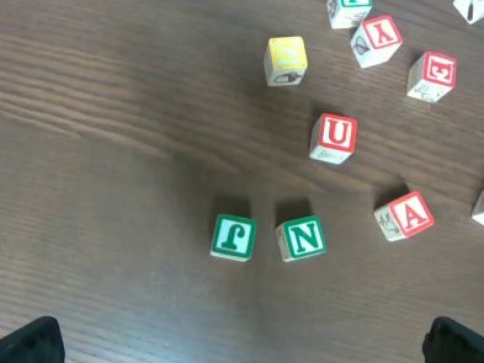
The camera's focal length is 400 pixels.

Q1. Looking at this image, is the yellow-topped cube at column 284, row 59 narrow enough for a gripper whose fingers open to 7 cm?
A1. yep

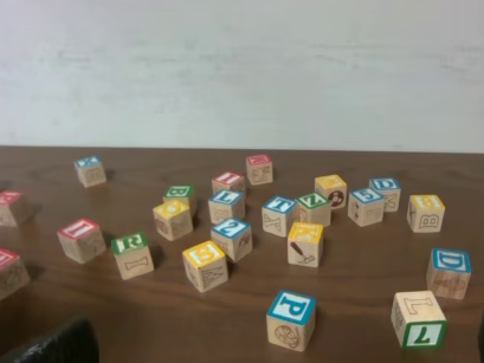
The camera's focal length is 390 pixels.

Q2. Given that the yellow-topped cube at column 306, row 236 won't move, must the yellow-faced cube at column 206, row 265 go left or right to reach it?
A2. right

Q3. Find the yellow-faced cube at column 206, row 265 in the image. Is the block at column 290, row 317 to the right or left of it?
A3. right

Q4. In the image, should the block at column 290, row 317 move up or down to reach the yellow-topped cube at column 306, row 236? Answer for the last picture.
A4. up

